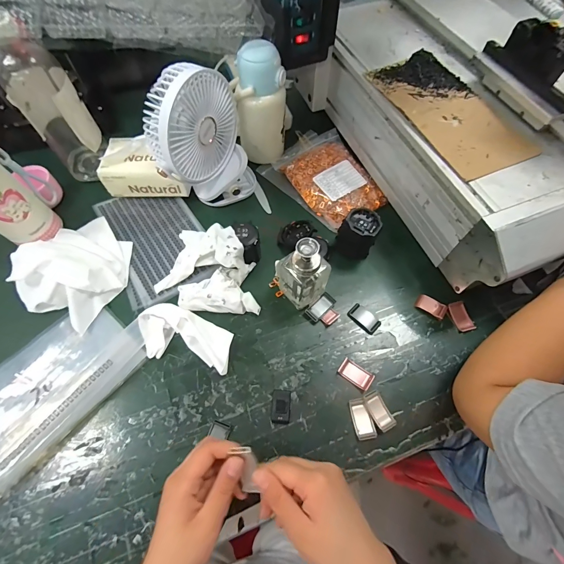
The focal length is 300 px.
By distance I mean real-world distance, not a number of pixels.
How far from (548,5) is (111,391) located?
3.161ft

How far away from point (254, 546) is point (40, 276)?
56.3 cm

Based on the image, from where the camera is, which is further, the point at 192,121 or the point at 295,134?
the point at 295,134

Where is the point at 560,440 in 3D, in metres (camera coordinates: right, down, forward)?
(0.230, 0.131, 0.251)

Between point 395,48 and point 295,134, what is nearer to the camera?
point 395,48

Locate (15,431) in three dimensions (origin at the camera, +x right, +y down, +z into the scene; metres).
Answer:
(-0.330, 0.185, 0.375)

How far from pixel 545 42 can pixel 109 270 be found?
645 mm

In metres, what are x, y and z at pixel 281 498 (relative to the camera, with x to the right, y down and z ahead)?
(-0.001, 0.188, 0.264)

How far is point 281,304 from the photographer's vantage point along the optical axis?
0.458 metres

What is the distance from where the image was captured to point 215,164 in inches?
19.41

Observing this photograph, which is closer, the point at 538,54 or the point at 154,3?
the point at 538,54

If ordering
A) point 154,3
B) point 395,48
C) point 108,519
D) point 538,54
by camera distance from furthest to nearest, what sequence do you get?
point 395,48 > point 154,3 > point 538,54 > point 108,519

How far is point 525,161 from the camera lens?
0.389m

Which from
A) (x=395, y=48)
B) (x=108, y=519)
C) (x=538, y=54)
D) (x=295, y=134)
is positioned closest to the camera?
(x=108, y=519)

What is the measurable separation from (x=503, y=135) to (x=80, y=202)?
661mm

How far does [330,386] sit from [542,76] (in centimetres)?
47.7

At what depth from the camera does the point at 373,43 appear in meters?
0.517

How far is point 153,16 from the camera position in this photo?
0.423 metres

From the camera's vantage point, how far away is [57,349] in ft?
1.348

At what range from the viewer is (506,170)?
0.380 m

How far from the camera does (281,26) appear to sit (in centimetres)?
43.2

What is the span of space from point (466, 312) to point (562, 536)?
309 millimetres

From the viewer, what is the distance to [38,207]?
453mm
